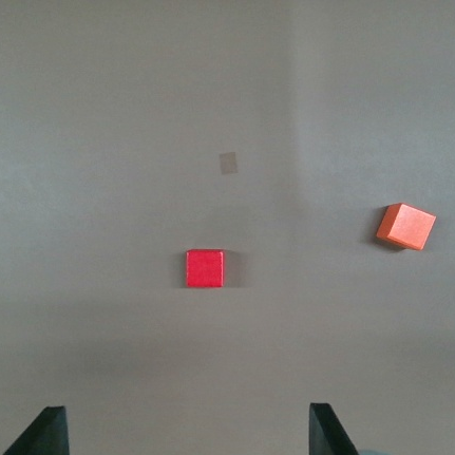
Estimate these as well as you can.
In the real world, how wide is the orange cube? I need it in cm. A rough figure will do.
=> 6cm
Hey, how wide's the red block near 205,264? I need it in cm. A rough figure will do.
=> 5cm
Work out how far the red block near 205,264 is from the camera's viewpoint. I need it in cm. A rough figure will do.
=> 55cm
